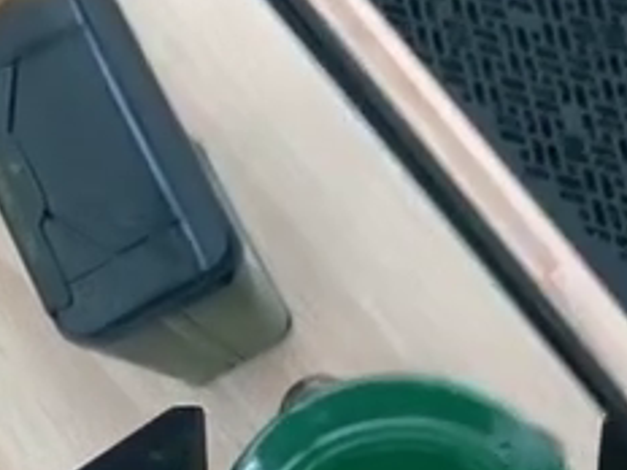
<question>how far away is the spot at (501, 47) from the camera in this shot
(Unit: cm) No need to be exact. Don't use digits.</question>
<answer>fifty-seven centimetres</answer>
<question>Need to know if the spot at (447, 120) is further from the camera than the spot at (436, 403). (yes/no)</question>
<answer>yes</answer>
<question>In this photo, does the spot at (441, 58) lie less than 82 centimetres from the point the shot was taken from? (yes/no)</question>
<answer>yes</answer>
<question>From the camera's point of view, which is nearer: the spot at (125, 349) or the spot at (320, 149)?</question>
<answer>the spot at (125, 349)</answer>
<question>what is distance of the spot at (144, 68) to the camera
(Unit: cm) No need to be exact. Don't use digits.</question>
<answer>fourteen centimetres</answer>
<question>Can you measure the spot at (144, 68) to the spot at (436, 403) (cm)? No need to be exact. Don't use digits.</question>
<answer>eight centimetres</answer>
